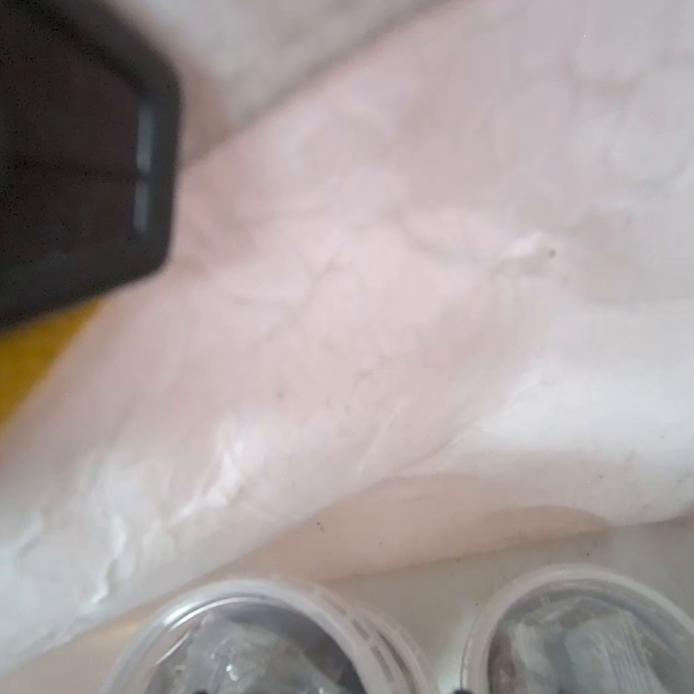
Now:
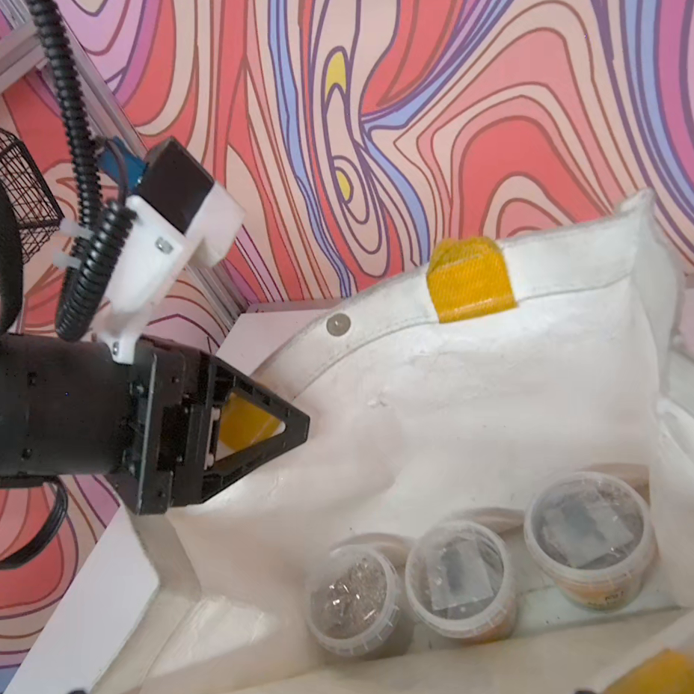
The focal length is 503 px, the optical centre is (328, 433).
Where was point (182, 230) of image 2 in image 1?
moved
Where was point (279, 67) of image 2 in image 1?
out of view
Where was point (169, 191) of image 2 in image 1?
moved
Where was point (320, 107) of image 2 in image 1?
out of view
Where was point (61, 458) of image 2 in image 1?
moved
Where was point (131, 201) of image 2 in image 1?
moved
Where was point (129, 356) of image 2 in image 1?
out of view
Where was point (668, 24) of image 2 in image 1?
out of view
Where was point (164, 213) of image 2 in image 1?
moved
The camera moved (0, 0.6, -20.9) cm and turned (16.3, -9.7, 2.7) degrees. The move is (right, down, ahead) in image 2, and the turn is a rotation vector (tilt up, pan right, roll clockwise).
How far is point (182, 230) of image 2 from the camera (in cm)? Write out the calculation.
Match in image 1: it moved, so can't triangulate
Estimated depth ≈ 18.9 cm
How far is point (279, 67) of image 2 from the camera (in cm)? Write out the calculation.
Match in image 1: out of view, so can't triangulate
Estimated depth ≈ 51.3 cm
